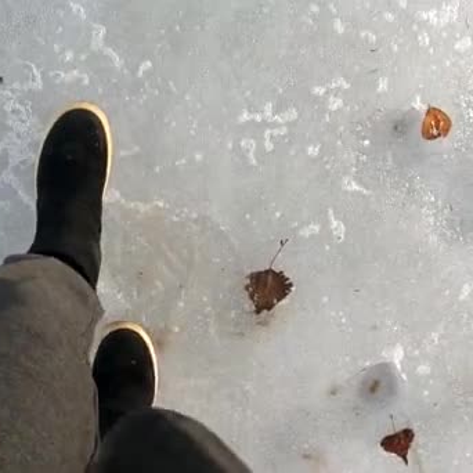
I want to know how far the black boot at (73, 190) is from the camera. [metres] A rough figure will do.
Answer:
1.70 m
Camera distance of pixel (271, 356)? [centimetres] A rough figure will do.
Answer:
179 cm
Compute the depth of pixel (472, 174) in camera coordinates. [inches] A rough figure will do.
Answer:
69 in
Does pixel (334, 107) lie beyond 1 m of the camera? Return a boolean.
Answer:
true
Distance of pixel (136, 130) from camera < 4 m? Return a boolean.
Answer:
true
